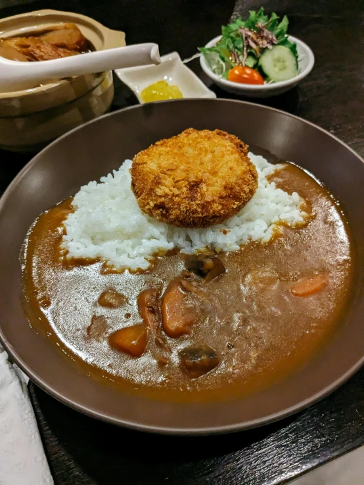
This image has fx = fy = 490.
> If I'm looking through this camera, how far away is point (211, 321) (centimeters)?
Around 31.3 cm.
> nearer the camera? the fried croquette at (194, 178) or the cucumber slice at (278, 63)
It's the fried croquette.
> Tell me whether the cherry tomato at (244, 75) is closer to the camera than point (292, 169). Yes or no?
no
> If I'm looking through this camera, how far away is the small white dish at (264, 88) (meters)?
It's roughly 0.428 m from the lens.
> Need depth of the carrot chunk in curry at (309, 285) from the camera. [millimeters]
That's 326 mm.
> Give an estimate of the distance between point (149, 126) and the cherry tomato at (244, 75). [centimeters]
Just about 11.3 cm.
